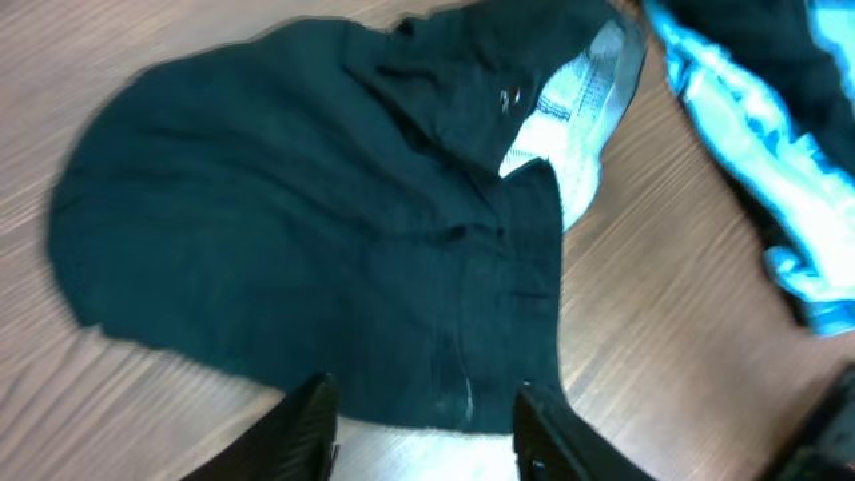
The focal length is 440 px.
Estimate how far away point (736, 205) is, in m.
0.462
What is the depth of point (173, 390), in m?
0.330
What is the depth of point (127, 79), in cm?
35.1
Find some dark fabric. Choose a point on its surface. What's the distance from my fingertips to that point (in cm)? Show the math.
Where the fingertips would meet: at (424, 395), depth ≈ 9.5 cm
Dark fabric: at (295, 238), depth ≈ 35.3 cm
Ahead = object depth - fingertip depth = 35.3 - 9.5 = 25.8 cm
Right of the fingertips ≈ -10.8 cm
Down from the fingertips ≈ -3.7 cm
Straight-line distance = sqrt(ahead^2 + right^2 + down^2) = sqrt(25.8^2 + (-10.8)^2 + (-3.7)^2) = 28.2 cm
